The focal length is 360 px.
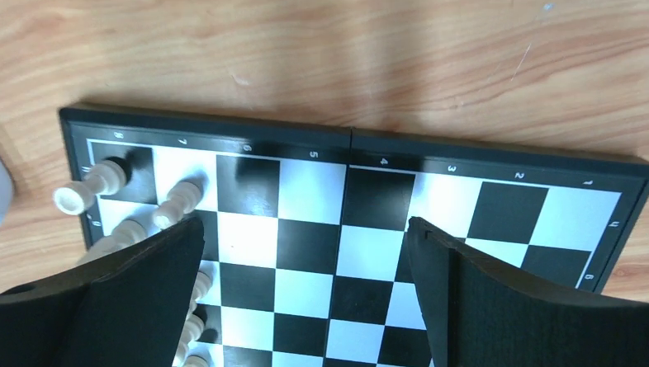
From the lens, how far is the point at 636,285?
0.679ft

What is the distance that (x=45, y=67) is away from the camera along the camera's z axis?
0.174 m

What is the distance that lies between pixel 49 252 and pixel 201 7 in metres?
0.183

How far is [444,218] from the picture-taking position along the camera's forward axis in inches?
6.98

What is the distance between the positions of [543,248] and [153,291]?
0.179 meters

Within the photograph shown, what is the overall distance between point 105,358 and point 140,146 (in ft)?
0.376

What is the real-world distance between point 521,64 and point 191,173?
0.540ft

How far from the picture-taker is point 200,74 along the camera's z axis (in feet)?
0.564

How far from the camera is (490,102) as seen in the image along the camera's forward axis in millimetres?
170

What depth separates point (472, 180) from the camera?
16.8 centimetres

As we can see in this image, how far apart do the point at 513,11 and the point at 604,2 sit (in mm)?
37

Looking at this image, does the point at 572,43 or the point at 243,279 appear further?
the point at 243,279

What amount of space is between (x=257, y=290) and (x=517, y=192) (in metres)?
0.146

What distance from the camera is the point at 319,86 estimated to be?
6.73 inches

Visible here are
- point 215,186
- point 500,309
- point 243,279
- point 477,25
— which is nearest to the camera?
point 500,309

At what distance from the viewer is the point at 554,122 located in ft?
0.564

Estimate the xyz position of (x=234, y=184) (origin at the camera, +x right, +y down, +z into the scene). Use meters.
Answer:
(-0.045, 0.000, 0.176)

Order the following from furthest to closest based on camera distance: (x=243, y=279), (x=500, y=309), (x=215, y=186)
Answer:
(x=243, y=279)
(x=215, y=186)
(x=500, y=309)

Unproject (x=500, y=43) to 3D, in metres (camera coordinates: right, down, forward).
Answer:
(0.079, -0.063, 0.159)

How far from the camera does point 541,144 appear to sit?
0.177 meters

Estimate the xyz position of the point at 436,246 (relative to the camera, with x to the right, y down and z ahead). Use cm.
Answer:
(3.6, 2.0, 11.4)

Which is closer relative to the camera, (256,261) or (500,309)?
(500,309)

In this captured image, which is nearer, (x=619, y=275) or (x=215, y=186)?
(x=215, y=186)
